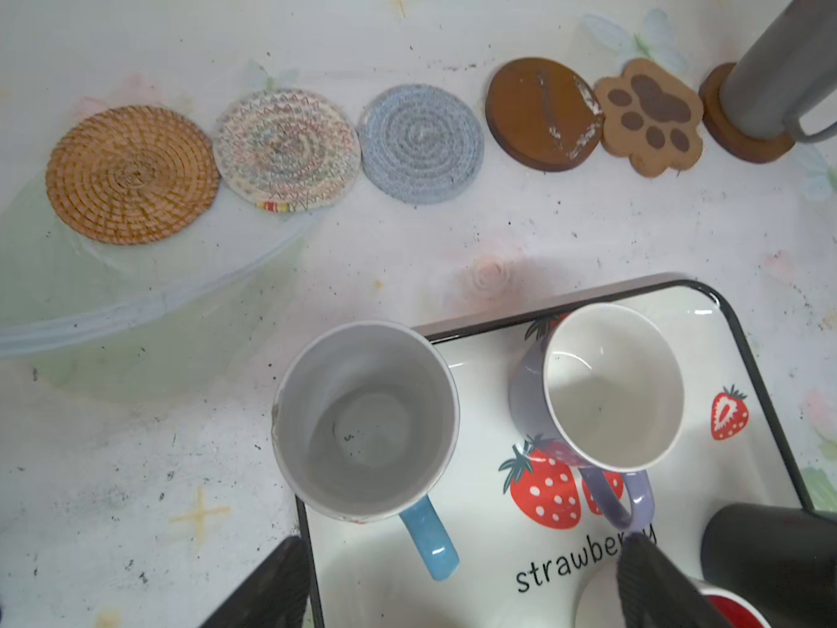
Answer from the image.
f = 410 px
[request] Which direction and how far sideways to align the fingertips with the black mug near x=836, y=588? Tell me briefly.
[reply] Approximately 0.19 metres right.
[request] if the hand moves 0.071 metres straight ahead, does it still fall short of the light blue mug near x=364, y=418
Yes or no?
[reply] Yes
[request] Am I supposed to move up or down in my camera frame to point at the black mug near x=836, y=588? Tell me briefly.
[reply] Head down to aim at the black mug near x=836, y=588.
[request] Along the gripper's pointing direction, how far is the fingertip plane from the tray near x=750, y=366? Tell me briefly.
[reply] 0.22 metres ahead.
[request] is the light blue mug near x=364, y=418 more right than the gripper fingers
Yes or no?
[reply] No
